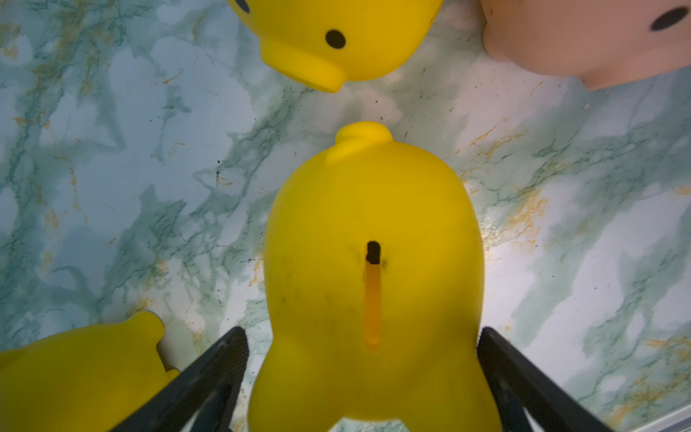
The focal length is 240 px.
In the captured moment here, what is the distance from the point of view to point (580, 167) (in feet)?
0.512

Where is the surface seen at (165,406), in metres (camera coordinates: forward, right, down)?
(0.061, -0.048, 0.048)

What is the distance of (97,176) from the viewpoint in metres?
0.179

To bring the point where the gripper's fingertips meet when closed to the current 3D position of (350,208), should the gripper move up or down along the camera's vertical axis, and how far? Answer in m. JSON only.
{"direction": "up", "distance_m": 0.049}

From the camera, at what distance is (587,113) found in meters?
0.150

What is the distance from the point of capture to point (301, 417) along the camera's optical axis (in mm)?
72

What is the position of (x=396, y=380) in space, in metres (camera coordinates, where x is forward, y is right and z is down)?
(0.077, 0.013, 0.053)

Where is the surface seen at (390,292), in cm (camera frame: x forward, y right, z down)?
(7.6, 1.1, 2.6)

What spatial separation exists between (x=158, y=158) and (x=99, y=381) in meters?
0.133

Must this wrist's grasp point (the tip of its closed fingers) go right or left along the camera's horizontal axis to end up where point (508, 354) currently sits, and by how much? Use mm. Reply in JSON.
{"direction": "right", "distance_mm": 48}

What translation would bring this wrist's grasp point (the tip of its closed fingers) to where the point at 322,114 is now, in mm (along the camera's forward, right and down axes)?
(66, -23, -106)

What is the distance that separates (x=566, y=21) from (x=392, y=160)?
0.082 metres

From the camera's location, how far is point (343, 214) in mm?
77

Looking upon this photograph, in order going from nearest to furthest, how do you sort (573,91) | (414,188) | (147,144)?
(414,188)
(573,91)
(147,144)

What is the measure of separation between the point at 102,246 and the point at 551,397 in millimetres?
279

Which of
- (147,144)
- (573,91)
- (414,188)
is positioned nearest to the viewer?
(414,188)

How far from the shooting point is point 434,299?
0.078 meters

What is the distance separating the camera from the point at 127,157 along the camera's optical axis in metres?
0.175

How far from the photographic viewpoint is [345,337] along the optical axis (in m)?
0.078

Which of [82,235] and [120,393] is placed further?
[82,235]

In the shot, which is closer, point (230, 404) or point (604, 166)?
point (230, 404)

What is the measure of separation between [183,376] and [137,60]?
0.634 ft

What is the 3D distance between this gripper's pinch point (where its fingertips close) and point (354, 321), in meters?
0.024

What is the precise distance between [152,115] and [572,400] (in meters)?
0.248

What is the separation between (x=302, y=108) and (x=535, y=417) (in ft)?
0.559

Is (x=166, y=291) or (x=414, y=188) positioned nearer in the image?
(x=414, y=188)

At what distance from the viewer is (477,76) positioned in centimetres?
15.1
